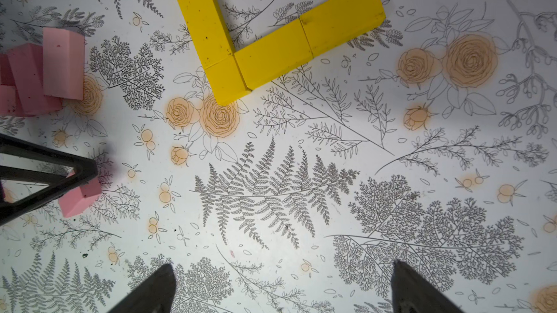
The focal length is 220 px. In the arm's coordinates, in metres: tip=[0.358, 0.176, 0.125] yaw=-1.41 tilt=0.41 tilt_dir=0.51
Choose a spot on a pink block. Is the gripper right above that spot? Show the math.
Pink block: pixel (64, 43)
Spot straight below the gripper: (300, 197)
Error right in the image: about -0.226 m
Error up in the image: about 0.135 m
Image right, in the arm's axes = (cos(yaw), sin(yaw)) = (cos(-1.41), sin(-1.41)) = (0.160, -0.987)
Image up, in the arm's axes = (-sin(yaw), cos(yaw)) = (0.987, 0.160)
Move = error right * image right + error up * image up = -0.226 * (0.160, -0.987) + 0.135 * (0.987, 0.160) = (0.097, 0.245) m
New position = tip + move = (0.358, 0.176) + (0.097, 0.245) = (0.455, 0.421) m
Distance to move = sqrt(0.097^2 + 0.245^2) = 0.264 m
Lined up (within 0.02 m)? 0.264 >= 0.02, so no
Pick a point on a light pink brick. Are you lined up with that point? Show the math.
Light pink brick: pixel (79, 198)
Spot straight below the gripper: (300, 197)
Error right in the image: about -0.220 m
Error up in the image: about -0.005 m
Image right, in the arm's axes = (cos(yaw), sin(yaw)) = (cos(-1.41), sin(-1.41)) = (0.160, -0.987)
Image up, in the arm's axes = (-sin(yaw), cos(yaw)) = (0.987, 0.160)
Move = error right * image right + error up * image up = -0.220 * (0.160, -0.987) + (-0.005) * (0.987, 0.160) = (-0.040, 0.216) m
New position = tip + move = (0.358, 0.176) + (-0.040, 0.216) = (0.318, 0.392) m
Distance to move = sqrt((-0.040)^2 + 0.216^2) = 0.220 m
Lined up (within 0.02 m)? 0.220 >= 0.02, so no
